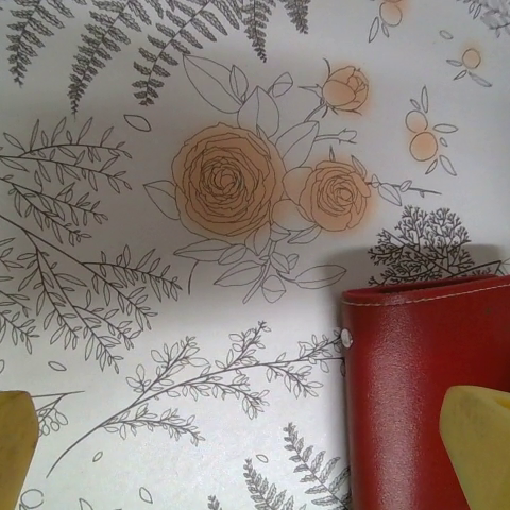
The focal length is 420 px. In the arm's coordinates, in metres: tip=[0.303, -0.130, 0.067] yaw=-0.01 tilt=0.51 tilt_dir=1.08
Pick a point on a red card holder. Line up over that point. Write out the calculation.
Red card holder: pixel (428, 337)
Spot straight below the gripper: (201, 353)
Offset right in the picture ≈ 0.076 m
Offset up in the picture ≈ 0.005 m
Picture right, in the arm's axes = (cos(yaw), sin(yaw)) = (cos(-0.01), sin(-0.01)) = (1.000, -0.010)
Picture up, in the arm's axes = (-sin(yaw), cos(yaw)) = (0.010, 1.000)
Move = offset right * picture right + offset up * picture up = 0.076 * (1.000, -0.010) + 0.005 * (0.010, 1.000) = (0.076, 0.004) m
Target = tip + move = (0.303, -0.130) + (0.076, 0.004) = (0.379, -0.126) m
Length of the move = sqrt(0.076^2 + 0.004^2) = 0.076 m
Lined up before moving (within 0.02 m)? 0.076 >= 0.02, so no
